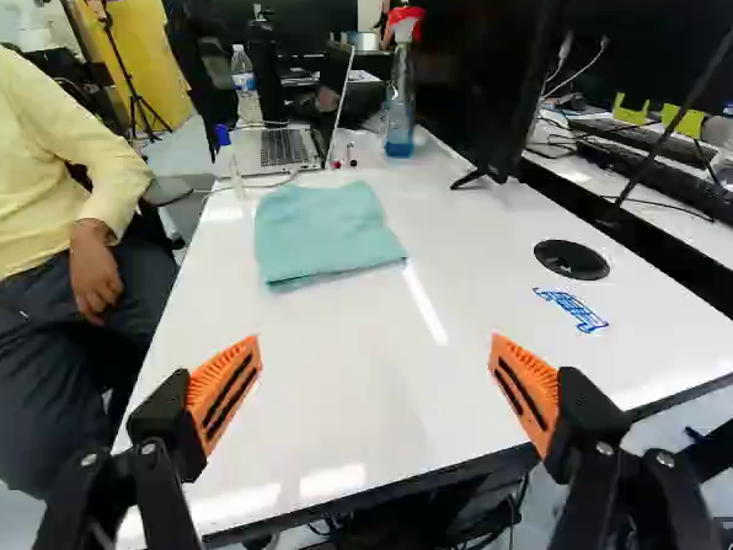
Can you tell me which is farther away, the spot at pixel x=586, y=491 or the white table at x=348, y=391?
The white table at x=348, y=391.
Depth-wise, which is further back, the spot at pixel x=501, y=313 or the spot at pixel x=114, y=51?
The spot at pixel x=114, y=51.
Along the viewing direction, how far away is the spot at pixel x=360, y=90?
Around 90.9 cm.
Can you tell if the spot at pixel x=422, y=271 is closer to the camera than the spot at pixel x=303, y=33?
Yes.
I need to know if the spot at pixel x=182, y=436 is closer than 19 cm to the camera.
Yes.
